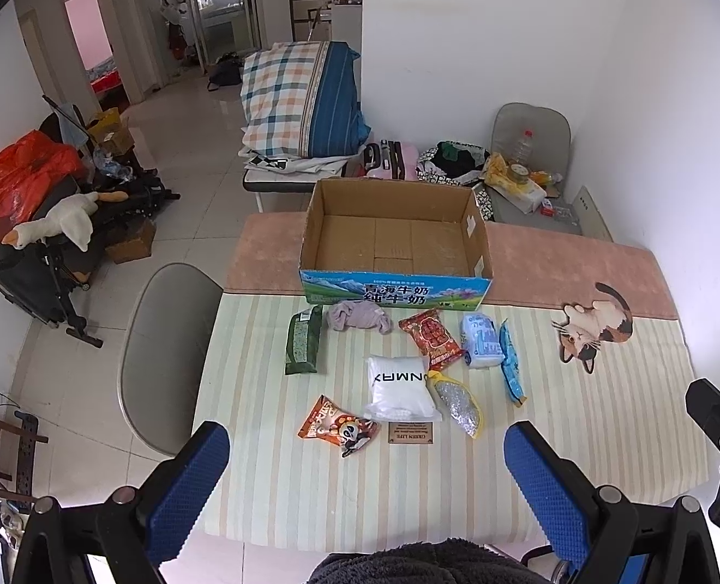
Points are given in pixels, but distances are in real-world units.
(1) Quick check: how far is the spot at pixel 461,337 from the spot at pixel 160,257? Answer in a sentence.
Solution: The distance of the spot at pixel 461,337 from the spot at pixel 160,257 is about 1748 mm.
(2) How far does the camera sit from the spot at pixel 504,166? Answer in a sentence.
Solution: The spot at pixel 504,166 appears at a camera distance of 1270 mm.
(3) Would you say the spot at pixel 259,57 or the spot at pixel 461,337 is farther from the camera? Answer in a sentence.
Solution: As for the spot at pixel 259,57 and the spot at pixel 461,337, the farther away is the spot at pixel 259,57.
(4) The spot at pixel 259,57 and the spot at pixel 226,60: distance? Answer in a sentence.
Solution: The spot at pixel 259,57 and the spot at pixel 226,60 are 2786 mm apart.
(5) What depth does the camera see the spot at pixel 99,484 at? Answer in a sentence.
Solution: The distance from the camera to the spot at pixel 99,484 is 990 mm.
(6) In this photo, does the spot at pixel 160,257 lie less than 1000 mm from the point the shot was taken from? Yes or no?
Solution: No.
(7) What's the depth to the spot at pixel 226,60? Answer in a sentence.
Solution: The camera depth at the spot at pixel 226,60 is 3062 mm.
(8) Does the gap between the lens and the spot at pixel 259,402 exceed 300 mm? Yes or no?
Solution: Yes.
